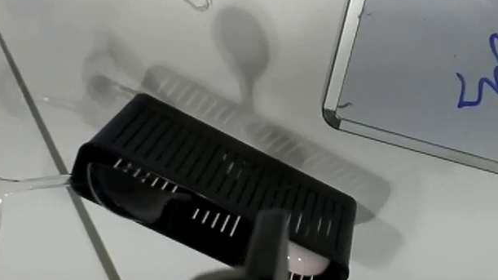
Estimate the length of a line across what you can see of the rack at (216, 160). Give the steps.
Physical span: about 25.0 cm
Opposite edges: (94, 135), (349, 263)
Apparent span = sqrt((349 - 94)^2 + (263 - 135)^2) = 285 px
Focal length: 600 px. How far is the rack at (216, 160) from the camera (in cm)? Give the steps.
Depth = focal length * physical span / apparent span = 600 * 25.0 / 285 = 52.6 cm
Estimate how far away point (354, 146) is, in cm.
60.3
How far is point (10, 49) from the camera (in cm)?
60.4
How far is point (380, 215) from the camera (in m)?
0.644
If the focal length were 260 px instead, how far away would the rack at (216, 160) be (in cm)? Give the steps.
Depth = focal length * physical span / apparent span = 260 * 25.0 / 285 = 22.8 cm
